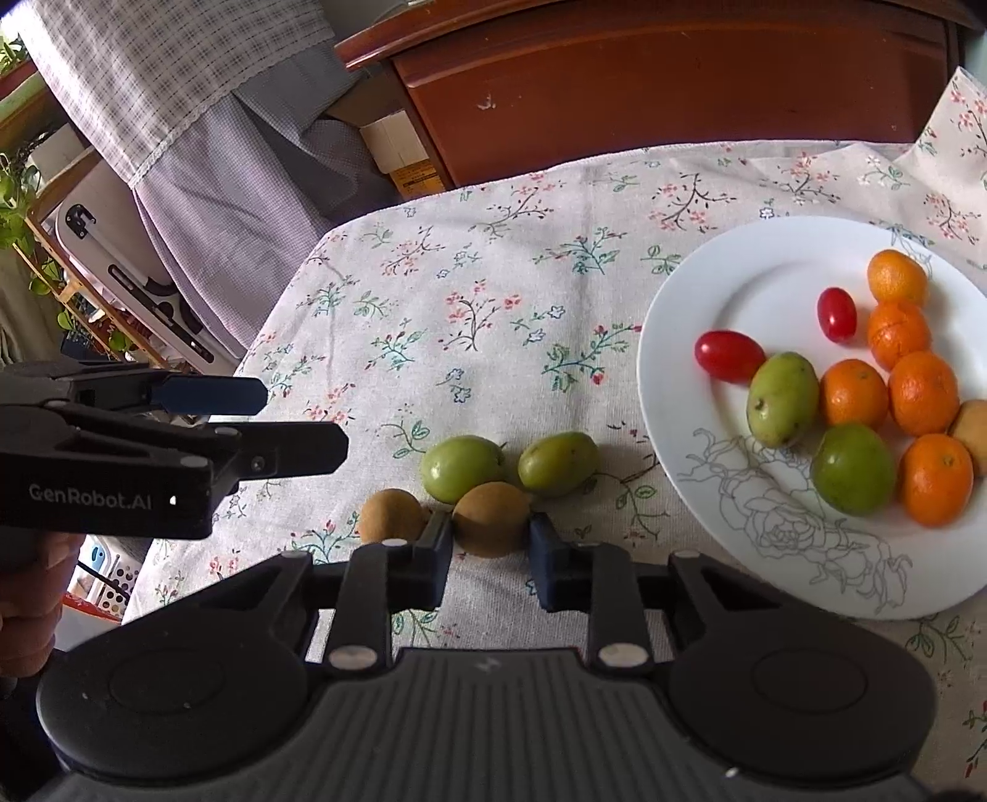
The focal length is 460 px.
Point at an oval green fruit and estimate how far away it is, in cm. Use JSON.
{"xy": [781, 398], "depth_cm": 13.4}
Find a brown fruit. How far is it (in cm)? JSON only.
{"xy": [491, 518], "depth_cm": 13.9}
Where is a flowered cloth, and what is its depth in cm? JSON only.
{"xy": [493, 308], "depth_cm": 25.5}
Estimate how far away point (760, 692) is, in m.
0.044
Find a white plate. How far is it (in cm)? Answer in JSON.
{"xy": [686, 342], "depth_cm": 18.2}
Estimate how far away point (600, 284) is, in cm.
23.6
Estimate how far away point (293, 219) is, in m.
0.496
